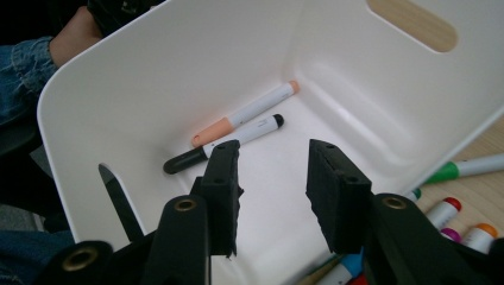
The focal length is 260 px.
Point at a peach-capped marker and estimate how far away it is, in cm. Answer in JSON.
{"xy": [222, 127], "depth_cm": 27.2}
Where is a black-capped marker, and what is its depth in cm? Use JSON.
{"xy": [254, 131], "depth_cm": 27.1}
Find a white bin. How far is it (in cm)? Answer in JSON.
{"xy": [397, 100], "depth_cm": 24.3}
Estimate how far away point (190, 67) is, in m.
0.22
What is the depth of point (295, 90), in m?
0.29
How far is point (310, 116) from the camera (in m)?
0.28
